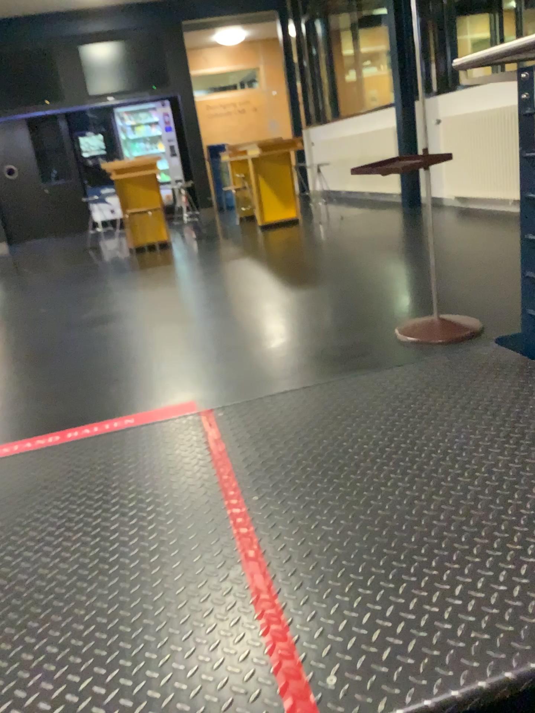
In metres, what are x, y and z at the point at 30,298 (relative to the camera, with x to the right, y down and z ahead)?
(-1.80, -0.39, 4.57)

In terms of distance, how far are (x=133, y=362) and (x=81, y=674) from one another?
1.74 metres

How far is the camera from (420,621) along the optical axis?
1.02m

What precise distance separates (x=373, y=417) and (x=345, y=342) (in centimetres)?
74

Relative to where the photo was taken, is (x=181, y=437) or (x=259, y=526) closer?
(x=259, y=526)

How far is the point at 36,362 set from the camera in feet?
9.55

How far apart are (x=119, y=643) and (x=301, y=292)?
8.45 ft

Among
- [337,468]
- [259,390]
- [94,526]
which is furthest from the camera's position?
[259,390]

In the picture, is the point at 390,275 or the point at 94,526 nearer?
the point at 94,526

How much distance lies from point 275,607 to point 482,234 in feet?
11.5

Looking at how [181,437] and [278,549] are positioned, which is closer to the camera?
[278,549]

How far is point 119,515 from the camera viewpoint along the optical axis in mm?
1490

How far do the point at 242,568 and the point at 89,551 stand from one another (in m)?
0.38

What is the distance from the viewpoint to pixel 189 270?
4688 millimetres

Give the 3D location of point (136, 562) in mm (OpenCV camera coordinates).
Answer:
(-282, 466, 1298)

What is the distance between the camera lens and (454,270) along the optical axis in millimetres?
3311

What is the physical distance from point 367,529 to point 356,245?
12.0 feet

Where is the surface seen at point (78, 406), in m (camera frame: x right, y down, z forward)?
(-0.71, 0.22, 2.26)

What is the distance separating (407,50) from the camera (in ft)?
7.21

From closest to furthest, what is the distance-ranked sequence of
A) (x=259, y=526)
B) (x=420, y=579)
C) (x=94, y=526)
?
(x=420, y=579)
(x=259, y=526)
(x=94, y=526)

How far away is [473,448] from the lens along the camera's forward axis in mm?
1535

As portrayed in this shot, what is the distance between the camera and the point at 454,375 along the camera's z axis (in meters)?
2.00

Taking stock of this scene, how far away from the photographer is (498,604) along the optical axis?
103 cm
